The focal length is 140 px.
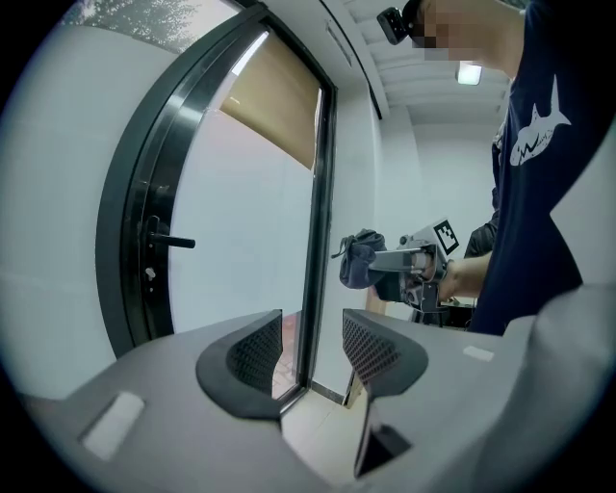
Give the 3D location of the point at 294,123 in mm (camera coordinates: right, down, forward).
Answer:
(-87, -668, 664)

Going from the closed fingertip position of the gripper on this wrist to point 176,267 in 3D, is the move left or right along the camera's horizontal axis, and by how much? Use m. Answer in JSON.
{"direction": "left", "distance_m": 0.396}

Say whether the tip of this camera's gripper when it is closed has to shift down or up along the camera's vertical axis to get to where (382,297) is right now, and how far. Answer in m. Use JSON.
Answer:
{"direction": "down", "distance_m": 0.047}

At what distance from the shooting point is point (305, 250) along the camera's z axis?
888 millimetres

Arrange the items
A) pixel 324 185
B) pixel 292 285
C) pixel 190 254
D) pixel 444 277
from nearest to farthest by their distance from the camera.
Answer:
pixel 444 277
pixel 190 254
pixel 292 285
pixel 324 185

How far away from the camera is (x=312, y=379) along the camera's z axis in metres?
0.997

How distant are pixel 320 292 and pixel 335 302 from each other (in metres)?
0.124

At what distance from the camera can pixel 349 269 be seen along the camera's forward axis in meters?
0.199

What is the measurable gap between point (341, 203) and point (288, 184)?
409 millimetres

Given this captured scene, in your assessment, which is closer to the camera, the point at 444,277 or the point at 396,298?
the point at 444,277

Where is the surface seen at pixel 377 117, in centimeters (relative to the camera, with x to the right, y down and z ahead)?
(77.4, -144.8, 125.4)

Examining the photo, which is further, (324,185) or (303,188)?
(324,185)

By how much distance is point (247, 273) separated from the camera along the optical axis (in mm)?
555

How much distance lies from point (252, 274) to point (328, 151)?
96.9 centimetres

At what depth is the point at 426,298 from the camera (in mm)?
191

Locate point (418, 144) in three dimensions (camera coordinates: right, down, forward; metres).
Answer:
(1.206, -1.113, 1.205)

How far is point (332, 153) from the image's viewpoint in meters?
0.966

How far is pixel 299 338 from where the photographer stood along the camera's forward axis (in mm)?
930

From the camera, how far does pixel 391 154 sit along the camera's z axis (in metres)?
1.337

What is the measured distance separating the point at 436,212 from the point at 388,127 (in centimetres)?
113.4

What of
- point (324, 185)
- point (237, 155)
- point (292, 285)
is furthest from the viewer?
point (324, 185)

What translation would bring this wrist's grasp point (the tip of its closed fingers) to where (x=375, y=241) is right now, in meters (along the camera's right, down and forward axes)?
(0.088, -0.058, 0.091)

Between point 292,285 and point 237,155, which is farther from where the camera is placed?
point 292,285

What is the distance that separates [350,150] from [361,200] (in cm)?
40.1

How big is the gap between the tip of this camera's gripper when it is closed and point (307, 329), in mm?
1007

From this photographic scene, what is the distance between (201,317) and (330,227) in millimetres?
864

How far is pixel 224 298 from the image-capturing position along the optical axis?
1.546 feet
